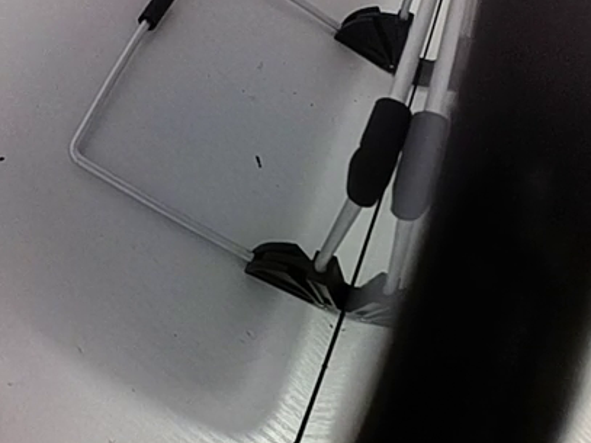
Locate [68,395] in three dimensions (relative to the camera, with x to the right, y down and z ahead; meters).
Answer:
(-0.095, 0.073, 0.184)

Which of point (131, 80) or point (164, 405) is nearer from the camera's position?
point (164, 405)

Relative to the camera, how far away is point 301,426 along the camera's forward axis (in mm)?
224

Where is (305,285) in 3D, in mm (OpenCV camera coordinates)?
(5, 30, 229)

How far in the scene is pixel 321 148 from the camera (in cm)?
26.6

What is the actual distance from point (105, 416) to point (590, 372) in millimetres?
344

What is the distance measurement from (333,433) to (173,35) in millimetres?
220

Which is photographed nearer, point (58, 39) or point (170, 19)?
point (58, 39)

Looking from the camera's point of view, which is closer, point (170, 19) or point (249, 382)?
point (249, 382)

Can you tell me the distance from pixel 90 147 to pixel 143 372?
0.340 feet

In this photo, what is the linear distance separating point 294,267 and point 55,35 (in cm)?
16.5

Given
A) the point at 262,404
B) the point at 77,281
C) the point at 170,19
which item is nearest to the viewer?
the point at 77,281

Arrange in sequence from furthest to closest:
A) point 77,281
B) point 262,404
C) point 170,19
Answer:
point 170,19
point 262,404
point 77,281

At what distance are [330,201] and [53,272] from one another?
14.2 centimetres

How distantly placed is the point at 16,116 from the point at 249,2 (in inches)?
5.78

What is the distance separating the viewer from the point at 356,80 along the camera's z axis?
0.949 feet

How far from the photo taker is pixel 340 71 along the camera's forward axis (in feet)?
0.936

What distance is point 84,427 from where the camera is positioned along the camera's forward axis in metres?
0.183

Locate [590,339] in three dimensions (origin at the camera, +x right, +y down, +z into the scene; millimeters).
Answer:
(234, 94, 339)

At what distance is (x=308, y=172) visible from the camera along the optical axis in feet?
0.849

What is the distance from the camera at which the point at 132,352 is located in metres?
0.200

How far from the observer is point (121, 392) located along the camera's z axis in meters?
0.194

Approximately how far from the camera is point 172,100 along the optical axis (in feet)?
0.772
